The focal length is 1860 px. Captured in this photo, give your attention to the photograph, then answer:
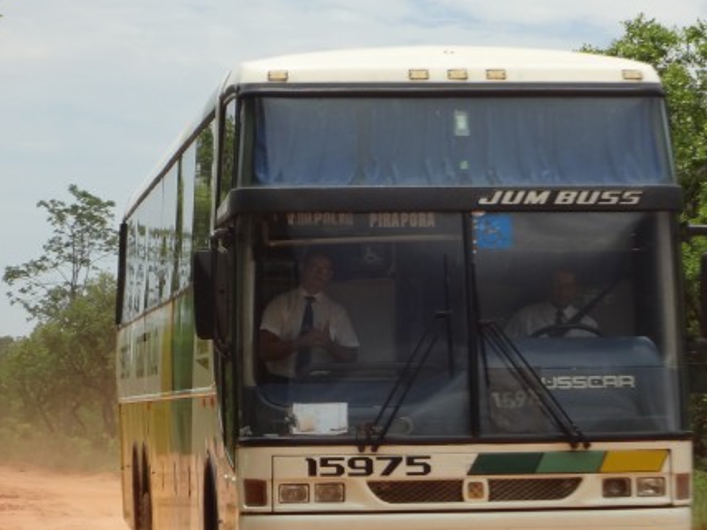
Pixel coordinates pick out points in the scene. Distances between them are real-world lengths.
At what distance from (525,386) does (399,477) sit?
2.88ft

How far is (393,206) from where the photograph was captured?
10664 mm

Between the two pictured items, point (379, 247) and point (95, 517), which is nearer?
point (379, 247)

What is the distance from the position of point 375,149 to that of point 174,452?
497 centimetres

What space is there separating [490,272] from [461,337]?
0.42m

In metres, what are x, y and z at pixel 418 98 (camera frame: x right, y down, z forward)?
(0.38, -0.98, 11.05)

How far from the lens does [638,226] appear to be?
10820mm

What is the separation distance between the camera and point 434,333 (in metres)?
10.5

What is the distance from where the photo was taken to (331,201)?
10640 mm

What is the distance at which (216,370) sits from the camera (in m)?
11.7

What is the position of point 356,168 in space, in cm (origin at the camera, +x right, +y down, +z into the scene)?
(2, -56, 1079)

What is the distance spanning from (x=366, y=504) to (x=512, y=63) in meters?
2.86

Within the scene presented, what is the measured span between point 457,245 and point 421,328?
1.74 feet

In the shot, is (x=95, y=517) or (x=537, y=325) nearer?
(x=537, y=325)

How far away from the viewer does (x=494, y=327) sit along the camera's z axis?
1052 cm

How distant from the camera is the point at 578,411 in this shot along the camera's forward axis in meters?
10.4

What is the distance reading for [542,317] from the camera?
10602 mm

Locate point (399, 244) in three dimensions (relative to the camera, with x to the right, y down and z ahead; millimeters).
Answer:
(265, -118, 10666)

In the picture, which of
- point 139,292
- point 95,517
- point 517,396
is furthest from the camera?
point 95,517

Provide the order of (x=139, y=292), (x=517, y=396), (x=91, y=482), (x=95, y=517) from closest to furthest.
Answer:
(x=517, y=396)
(x=139, y=292)
(x=95, y=517)
(x=91, y=482)

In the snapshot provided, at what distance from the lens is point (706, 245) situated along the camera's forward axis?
1241 inches

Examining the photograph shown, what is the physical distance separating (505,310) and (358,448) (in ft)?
3.80

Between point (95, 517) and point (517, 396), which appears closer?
point (517, 396)
